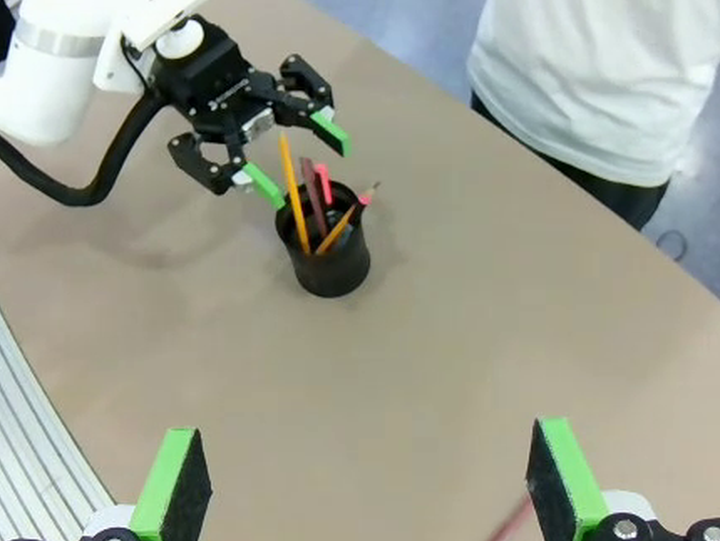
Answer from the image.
Not the pixel distance, the real one: how far is point [355, 444] from point [387, 466], in metres? Number only.
0.037
From where this photo was taken, how far away is point [387, 466], in metres? Number only.
0.554
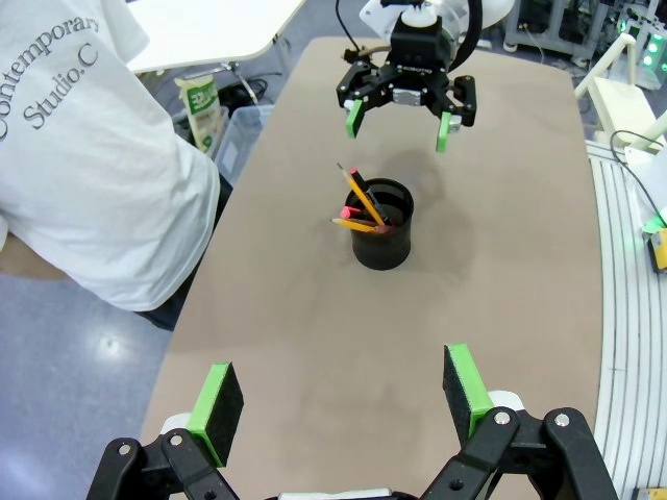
Not the pixel distance, the real one: how far is point [485, 54] from point [157, 463], in metres? Number only.
0.880
From where this photo was taken, how far away is point [408, 449], in metres? Number only.
0.411
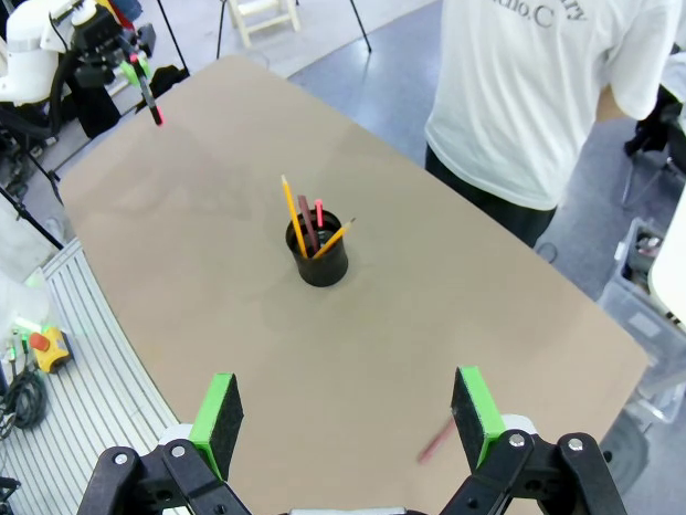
Not the pixel distance, the real one: how far is point [189, 489] from point [320, 48], in metres? Number only.
2.890
From where this photo was taken, how far away is point [203, 434], in metres? Number only.
0.102
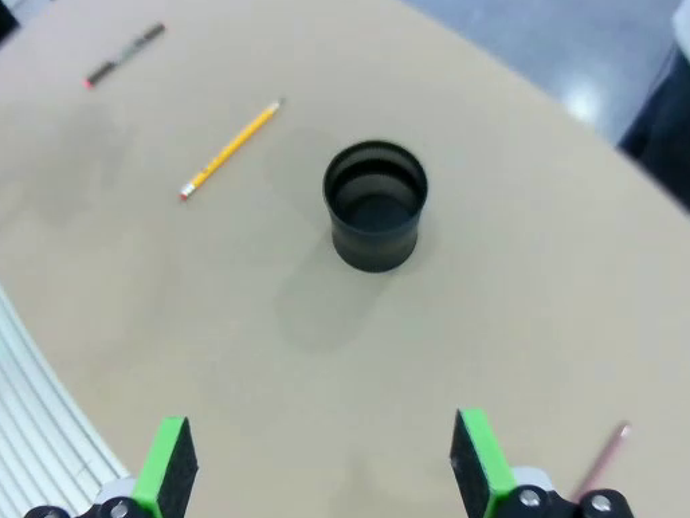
Not the pixel distance, the real one: how far is point [24, 12] from point [689, 451], in metres? Number only.
3.064
From where this photo was taken, how far away is point [85, 184], in metres? Number only.
0.514
